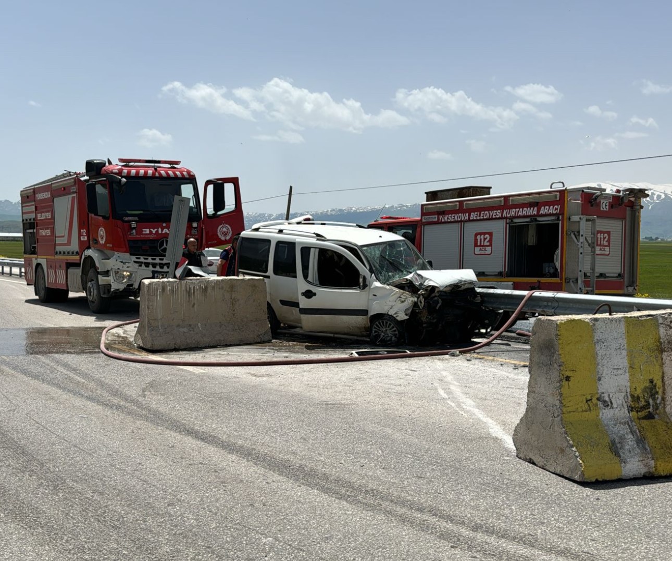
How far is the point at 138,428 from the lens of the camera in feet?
19.1

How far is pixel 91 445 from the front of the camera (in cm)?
532

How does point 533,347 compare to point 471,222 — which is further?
point 471,222

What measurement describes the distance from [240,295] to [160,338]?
145 cm

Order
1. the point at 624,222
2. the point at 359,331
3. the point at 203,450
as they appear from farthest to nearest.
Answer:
the point at 624,222
the point at 359,331
the point at 203,450

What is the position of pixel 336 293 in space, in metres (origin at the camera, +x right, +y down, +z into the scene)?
(0.00, 0.20, 11.10)

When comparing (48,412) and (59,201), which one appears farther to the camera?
(59,201)

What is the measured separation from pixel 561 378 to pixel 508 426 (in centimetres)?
130

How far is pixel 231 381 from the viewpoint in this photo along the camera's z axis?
26.0 feet

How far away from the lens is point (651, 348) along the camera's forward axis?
507cm

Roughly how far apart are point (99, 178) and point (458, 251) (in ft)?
26.6

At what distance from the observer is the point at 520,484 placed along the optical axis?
177 inches

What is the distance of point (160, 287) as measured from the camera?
1028 cm

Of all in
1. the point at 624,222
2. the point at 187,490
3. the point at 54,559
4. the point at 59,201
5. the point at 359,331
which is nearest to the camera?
the point at 54,559

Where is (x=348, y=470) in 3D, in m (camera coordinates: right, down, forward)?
(0.08, 1.27, 4.75)

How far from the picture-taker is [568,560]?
341cm

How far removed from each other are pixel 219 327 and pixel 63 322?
531 centimetres

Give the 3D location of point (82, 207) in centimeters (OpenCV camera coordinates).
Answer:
(-598, -173, 1666)

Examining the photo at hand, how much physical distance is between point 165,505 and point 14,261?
108ft

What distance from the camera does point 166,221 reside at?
15781mm

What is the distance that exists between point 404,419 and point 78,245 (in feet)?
42.1

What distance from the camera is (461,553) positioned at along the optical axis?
3467mm

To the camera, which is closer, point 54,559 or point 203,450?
point 54,559
